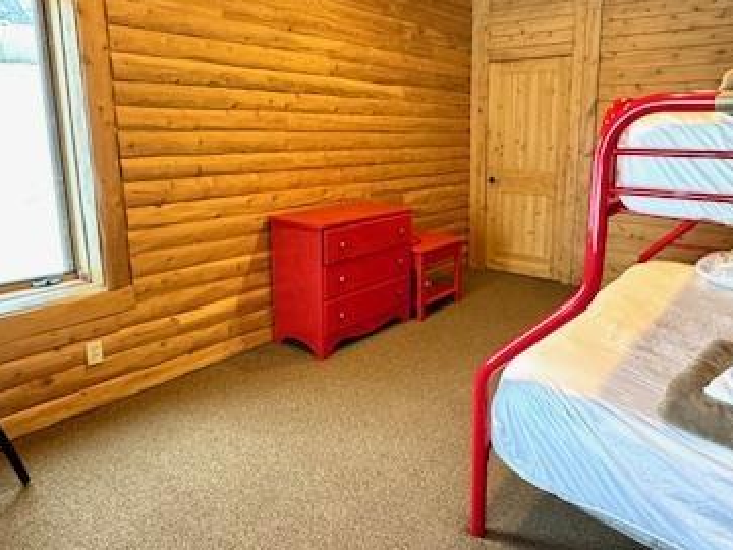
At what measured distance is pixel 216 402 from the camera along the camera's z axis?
2.77 m

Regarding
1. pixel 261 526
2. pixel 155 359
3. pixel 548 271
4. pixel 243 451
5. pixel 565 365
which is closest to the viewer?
pixel 565 365

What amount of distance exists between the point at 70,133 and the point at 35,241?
1.73 feet

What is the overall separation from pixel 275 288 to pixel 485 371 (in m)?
1.95

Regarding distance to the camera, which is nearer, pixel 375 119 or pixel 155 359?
pixel 155 359

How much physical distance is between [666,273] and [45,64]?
309 cm

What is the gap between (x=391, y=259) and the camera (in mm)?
3486

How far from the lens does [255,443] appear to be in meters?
2.42

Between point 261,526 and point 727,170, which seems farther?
point 261,526

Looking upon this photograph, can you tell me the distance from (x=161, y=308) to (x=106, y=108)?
3.37 feet

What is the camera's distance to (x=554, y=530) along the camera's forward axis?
1818 mm

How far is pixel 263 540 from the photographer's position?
1.88 meters

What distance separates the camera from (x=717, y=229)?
3.60 m

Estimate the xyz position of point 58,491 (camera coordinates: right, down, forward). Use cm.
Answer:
(-112, 78, 218)

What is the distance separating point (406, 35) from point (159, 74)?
2037 millimetres

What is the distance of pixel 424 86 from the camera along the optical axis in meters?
4.20

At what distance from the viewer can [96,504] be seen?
210cm

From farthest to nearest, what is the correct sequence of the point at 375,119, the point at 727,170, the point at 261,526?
1. the point at 375,119
2. the point at 261,526
3. the point at 727,170

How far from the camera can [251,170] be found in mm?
3122

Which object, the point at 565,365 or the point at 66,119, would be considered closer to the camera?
the point at 565,365

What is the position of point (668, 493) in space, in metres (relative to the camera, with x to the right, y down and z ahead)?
(0.76, 0.54, 1.28)

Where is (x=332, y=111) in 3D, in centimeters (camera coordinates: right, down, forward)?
(-21, -112, 349)

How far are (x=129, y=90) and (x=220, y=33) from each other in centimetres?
59
